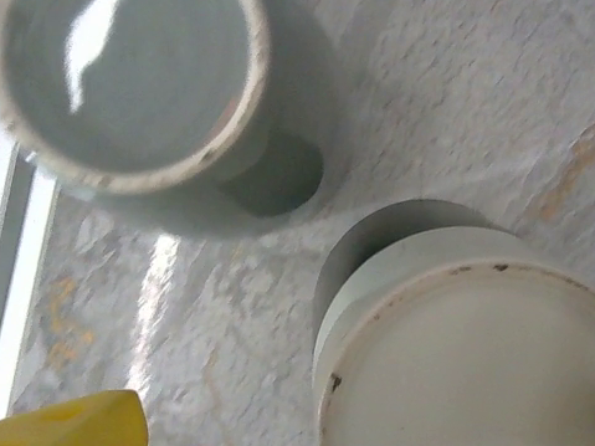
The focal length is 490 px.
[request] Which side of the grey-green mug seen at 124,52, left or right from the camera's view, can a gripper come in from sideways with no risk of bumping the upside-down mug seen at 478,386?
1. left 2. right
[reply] 1. left
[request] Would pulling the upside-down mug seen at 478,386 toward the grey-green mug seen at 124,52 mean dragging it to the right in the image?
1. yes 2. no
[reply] 2. no
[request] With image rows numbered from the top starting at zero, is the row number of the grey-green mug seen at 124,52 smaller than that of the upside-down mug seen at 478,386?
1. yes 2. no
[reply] 1. yes
